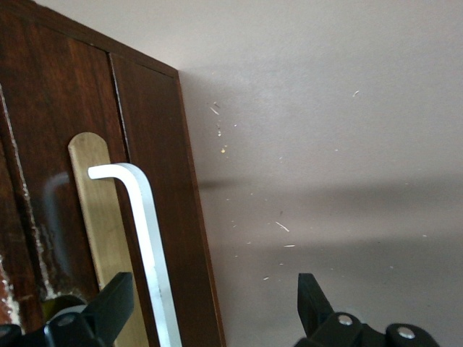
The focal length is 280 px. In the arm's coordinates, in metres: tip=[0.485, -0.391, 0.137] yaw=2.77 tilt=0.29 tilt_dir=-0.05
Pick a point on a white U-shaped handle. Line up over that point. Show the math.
White U-shaped handle: pixel (145, 238)
Spot straight below the gripper: (260, 210)
Offset right in the image ≈ -0.036 m
Offset up in the image ≈ 0.030 m, ignoring height (the point only appears below the landing spot because of the viewpoint)
Image right, in the arm's axes = (cos(yaw), sin(yaw)) = (cos(2.77), sin(2.77)) = (-0.932, 0.363)
Image up, in the arm's axes = (-sin(yaw), cos(yaw)) = (-0.363, -0.932)
Move = offset right × image right + offset up × image up = -0.036 × (-0.932, 0.363) + 0.030 × (-0.363, -0.932) = (0.023, -0.041) m
Goal = tip + move = (0.485, -0.391) + (0.023, -0.041) = (0.508, -0.432) m
Distance to move = √(0.023² + (-0.041)²) = 0.047 m
Already lined up (within 0.02 m)? 0.047 ≥ 0.02, so no
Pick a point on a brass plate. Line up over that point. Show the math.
Brass plate: pixel (101, 217)
Spot straight below the gripper: (260, 210)
Offset right in the image ≈ -0.065 m
Offset up in the image ≈ 0.040 m, ignoring height (the point only appears below the landing spot because of the viewpoint)
Image right, in the arm's axes = (cos(yaw), sin(yaw)) = (cos(2.77), sin(2.77)) = (-0.932, 0.363)
Image up, in the arm's axes = (-sin(yaw), cos(yaw)) = (-0.363, -0.932)
Move = offset right × image right + offset up × image up = -0.065 × (-0.932, 0.363) + 0.040 × (-0.363, -0.932) = (0.046, -0.061) m
Goal = tip + move = (0.485, -0.391) + (0.046, -0.061) = (0.531, -0.452) m
Distance to move = √(0.046² + (-0.061)²) = 0.076 m
Already lined up (within 0.02 m)? 0.076 ≥ 0.02, so no
